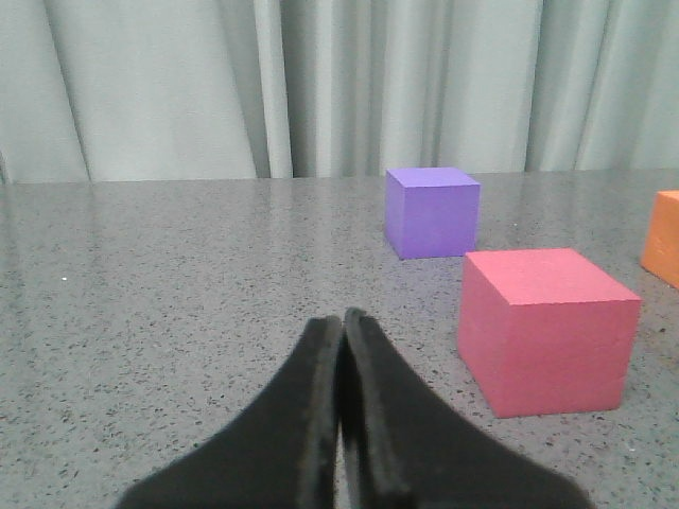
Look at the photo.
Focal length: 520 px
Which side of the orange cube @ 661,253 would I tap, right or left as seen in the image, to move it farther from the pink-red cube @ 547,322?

Left

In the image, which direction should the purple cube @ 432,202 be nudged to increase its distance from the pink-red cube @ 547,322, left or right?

Left

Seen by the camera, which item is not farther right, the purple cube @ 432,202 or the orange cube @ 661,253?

The purple cube

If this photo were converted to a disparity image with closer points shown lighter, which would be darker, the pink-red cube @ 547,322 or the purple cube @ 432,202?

The purple cube

